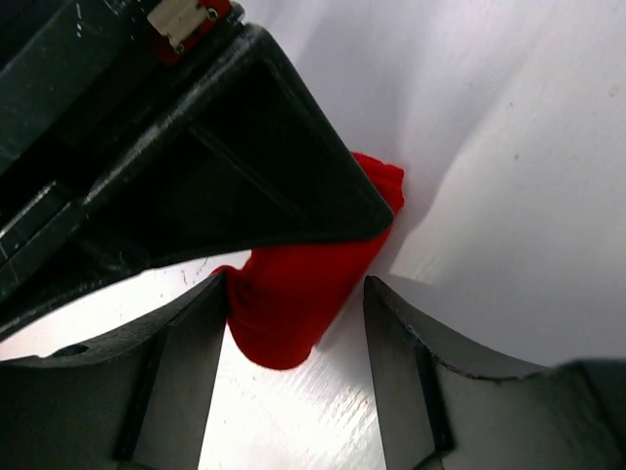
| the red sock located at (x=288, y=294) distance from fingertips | 1.1 cm |
